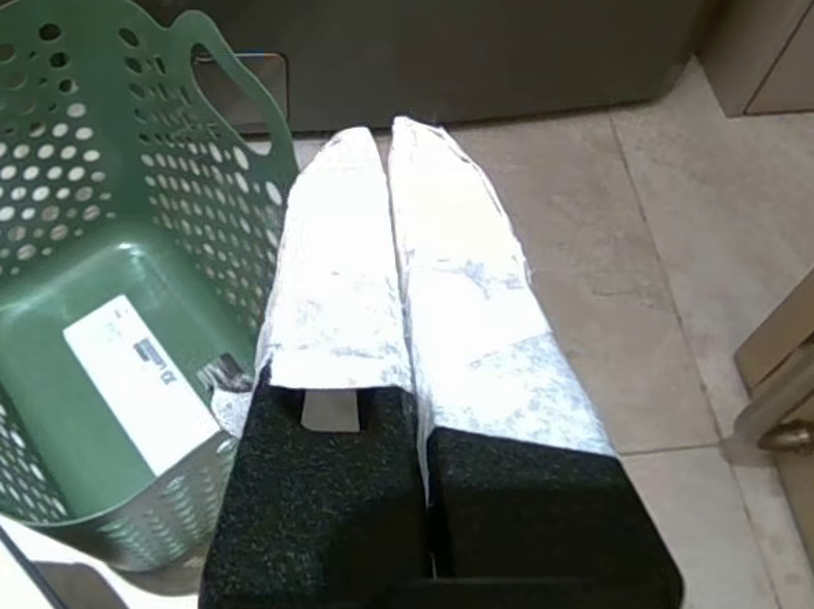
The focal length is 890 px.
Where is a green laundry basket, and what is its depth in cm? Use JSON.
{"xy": [48, 217], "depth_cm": 82.5}
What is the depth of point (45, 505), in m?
0.678
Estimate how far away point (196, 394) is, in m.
0.801
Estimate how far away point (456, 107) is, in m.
0.942
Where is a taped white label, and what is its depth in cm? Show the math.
Position in the image: (164, 416)
Opposite edges: (108, 404), (171, 361)
Apparent size = sqrt((171 - 108)^2 + (404 - 361)^2) = 76 px
True size ≈ 6.8 cm
Distance = focal length * true size / apparent size = 890 * 6.8 / 76 = 79.6 cm
